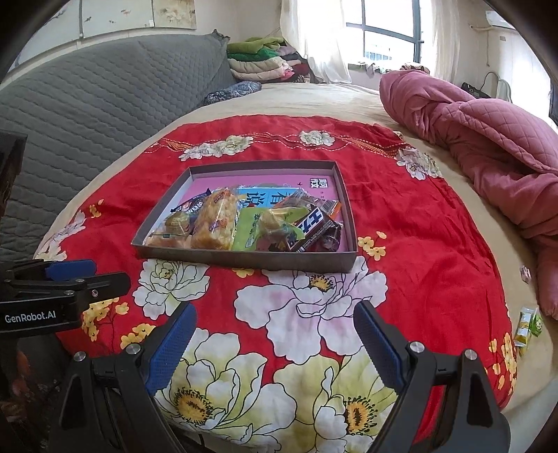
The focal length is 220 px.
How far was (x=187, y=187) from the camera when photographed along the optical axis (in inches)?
15.54

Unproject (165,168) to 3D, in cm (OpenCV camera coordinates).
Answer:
(-28.4, -19.4, 47.2)

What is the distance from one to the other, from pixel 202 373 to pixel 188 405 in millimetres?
37

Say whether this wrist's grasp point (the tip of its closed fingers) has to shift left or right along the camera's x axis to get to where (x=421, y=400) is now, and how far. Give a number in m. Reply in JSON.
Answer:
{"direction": "right", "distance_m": 0.044}

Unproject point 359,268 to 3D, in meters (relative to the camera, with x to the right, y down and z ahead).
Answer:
(0.099, 0.030, 0.242)

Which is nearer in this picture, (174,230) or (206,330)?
(206,330)

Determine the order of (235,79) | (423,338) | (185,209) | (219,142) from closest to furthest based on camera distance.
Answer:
(423,338), (185,209), (219,142), (235,79)

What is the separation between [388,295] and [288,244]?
12.7cm

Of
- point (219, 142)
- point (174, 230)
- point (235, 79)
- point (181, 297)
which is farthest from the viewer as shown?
point (235, 79)

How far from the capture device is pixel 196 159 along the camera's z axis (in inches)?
18.80

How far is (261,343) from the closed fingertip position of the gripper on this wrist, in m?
0.086

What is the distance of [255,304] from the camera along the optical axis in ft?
0.728

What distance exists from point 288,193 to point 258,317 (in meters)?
0.218

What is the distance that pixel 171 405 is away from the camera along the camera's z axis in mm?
142

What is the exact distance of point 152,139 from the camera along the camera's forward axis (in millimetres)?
689

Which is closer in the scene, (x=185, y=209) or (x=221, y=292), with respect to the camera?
(x=221, y=292)

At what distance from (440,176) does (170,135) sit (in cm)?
85.5

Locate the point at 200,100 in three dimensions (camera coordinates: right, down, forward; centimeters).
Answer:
(-47.7, -89.5, 106.1)

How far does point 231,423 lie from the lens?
0.133 meters

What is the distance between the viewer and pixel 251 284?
238 millimetres

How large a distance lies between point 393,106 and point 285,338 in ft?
2.707

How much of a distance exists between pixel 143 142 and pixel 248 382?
36.81 inches

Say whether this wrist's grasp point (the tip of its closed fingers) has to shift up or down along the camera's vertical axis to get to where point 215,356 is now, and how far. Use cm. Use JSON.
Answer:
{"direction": "down", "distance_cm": 7.1}

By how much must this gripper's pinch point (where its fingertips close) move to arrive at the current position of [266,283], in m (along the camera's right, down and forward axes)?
(-0.013, 0.009, 0.110)

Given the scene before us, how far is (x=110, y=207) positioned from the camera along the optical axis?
0.358m

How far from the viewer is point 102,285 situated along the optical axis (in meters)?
0.107

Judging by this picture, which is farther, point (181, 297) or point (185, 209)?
point (185, 209)
